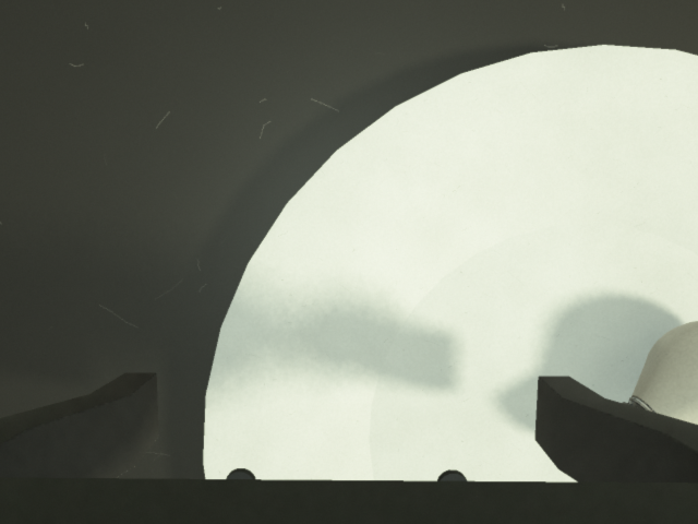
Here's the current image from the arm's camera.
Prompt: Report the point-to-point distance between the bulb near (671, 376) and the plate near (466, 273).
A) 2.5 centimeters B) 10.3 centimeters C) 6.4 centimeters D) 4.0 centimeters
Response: C) 6.4 centimeters

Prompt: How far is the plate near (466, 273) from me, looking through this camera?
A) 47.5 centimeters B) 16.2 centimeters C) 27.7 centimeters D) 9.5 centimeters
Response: B) 16.2 centimeters

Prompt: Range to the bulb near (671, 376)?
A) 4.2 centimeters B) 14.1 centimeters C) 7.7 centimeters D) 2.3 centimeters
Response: B) 14.1 centimeters

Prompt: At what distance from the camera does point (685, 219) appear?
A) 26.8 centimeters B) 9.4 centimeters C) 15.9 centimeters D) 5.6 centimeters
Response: C) 15.9 centimeters

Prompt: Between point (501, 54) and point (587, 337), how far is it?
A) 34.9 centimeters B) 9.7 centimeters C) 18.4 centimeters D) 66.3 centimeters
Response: B) 9.7 centimeters

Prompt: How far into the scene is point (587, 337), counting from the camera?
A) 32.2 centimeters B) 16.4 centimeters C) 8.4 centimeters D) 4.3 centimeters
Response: B) 16.4 centimeters

